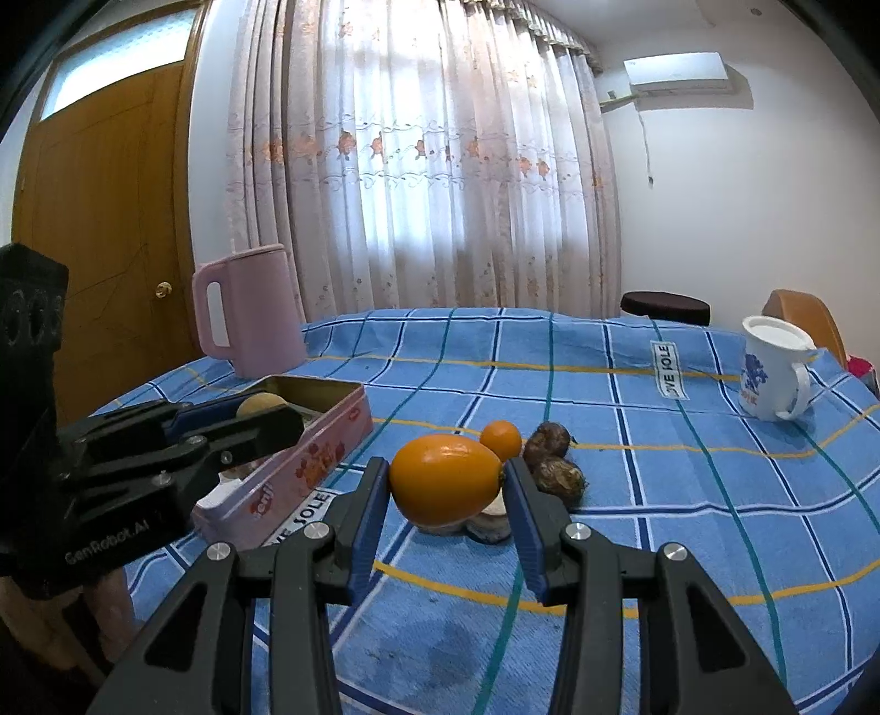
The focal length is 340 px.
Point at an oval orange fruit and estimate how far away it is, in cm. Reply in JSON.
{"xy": [444, 480], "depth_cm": 10.5}
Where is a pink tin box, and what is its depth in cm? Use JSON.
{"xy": [242, 512], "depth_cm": 17.9}
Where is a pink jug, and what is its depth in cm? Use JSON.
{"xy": [264, 331], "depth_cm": 49.7}
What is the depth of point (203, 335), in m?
0.444
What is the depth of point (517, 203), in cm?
153.3
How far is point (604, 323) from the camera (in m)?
0.419
